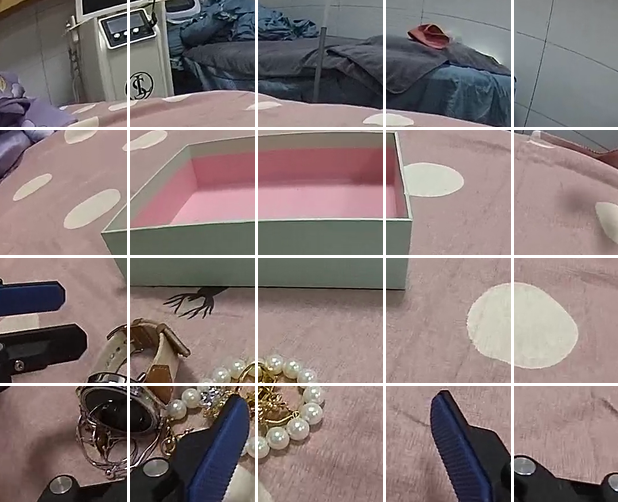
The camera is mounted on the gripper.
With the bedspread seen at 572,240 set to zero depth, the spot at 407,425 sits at -3.5 inches.
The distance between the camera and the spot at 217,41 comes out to 67.0 inches.
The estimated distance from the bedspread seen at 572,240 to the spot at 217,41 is 80.1 inches.
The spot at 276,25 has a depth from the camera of 60.4 inches.
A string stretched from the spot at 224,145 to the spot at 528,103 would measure 50.5 inches.
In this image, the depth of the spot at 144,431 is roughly 5.4 inches.
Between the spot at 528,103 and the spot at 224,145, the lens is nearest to the spot at 224,145.
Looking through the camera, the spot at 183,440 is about 3.2 inches away.
